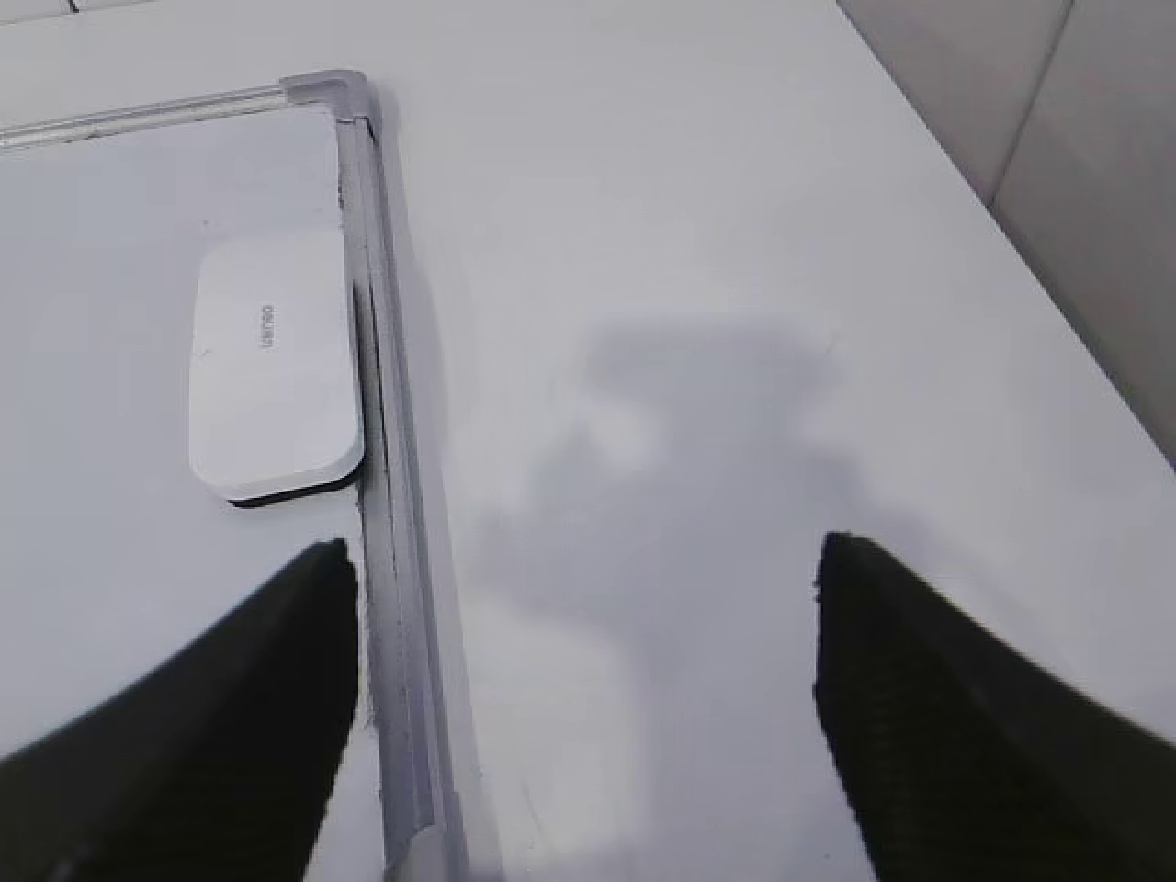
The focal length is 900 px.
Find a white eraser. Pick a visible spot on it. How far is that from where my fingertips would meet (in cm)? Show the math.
Where the fingertips would meet: pixel (583, 596), depth: about 12.1 cm
White eraser: pixel (276, 421), depth: about 33.3 cm
Forward = object depth - fingertip depth = 33.3 - 12.1 = 21.2 cm
Right of the fingertips: about -11.5 cm
Down from the fingertips: about -2.0 cm
Straight-line distance = sqrt(forward^2 + right^2 + down^2) = sqrt(21.2^2 + (-11.5)^2 + (-2.0)^2) = 24.2 cm
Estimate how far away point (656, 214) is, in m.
0.444
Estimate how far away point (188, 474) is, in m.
0.354
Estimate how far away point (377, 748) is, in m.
0.282
